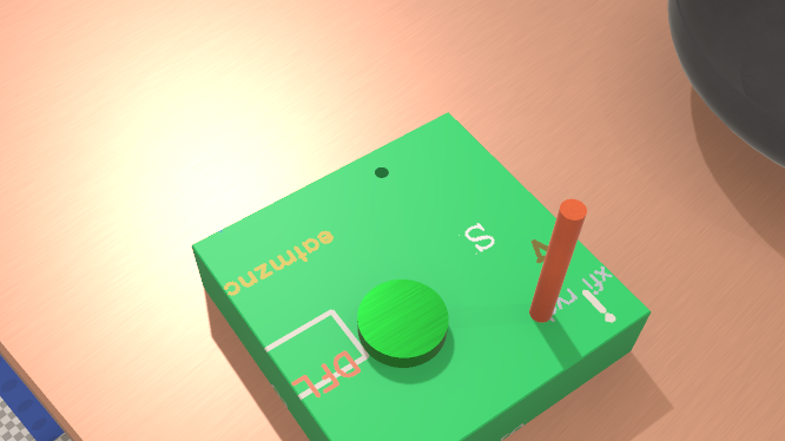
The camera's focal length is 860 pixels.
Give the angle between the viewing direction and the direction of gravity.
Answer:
about 37 deg
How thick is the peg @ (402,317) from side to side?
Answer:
about 3 cm
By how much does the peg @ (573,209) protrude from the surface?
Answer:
about 6 cm
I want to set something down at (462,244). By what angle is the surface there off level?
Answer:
about 0 deg
